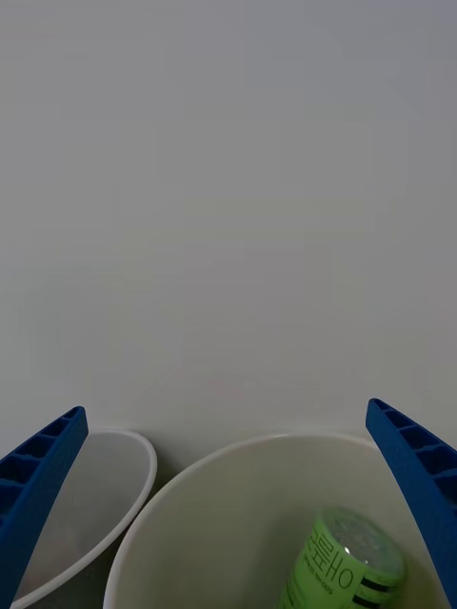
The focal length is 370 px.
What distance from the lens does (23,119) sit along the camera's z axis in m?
0.353

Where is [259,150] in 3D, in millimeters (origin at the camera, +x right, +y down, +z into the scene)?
(24, -117, 281)

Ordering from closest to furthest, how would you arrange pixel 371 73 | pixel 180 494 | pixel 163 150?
pixel 371 73, pixel 180 494, pixel 163 150

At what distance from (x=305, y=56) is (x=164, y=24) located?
0.119 m

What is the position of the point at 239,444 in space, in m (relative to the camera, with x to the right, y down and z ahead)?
(0.010, 0.115, 0.306)

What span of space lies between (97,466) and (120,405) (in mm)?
67

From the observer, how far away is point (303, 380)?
0.296m

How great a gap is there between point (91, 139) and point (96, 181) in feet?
0.119

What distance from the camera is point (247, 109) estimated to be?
0.280m

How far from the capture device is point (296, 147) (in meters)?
0.271

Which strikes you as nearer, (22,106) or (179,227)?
(179,227)

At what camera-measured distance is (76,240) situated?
0.355 m

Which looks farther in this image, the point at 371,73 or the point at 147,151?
the point at 147,151

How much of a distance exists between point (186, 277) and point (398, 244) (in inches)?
6.51

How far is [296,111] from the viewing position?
10.52 inches

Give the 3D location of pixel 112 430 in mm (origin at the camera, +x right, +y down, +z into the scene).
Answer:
(-116, 127, 377)

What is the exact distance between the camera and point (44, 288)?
37.9cm

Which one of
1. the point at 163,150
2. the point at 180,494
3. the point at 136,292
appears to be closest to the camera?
the point at 180,494

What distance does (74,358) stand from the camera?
380 millimetres

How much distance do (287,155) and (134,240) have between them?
148 mm

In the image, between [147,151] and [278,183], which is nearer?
[278,183]

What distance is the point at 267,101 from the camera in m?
0.274

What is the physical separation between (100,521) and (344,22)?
453 mm
